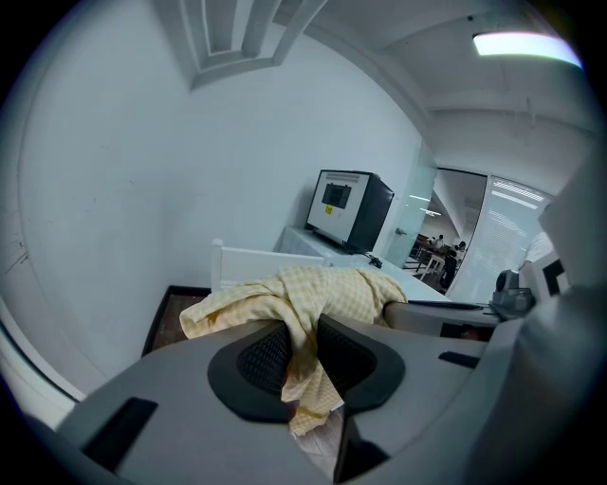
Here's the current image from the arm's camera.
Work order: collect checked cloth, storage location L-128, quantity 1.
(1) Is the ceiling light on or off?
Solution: On
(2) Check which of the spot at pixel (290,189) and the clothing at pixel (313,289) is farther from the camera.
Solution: The spot at pixel (290,189)
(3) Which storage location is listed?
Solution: The storage location listed is L-128.
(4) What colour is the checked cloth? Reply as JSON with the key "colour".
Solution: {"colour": "yellow and white"}
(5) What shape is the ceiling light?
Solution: The ceiling light is a long rectangle.
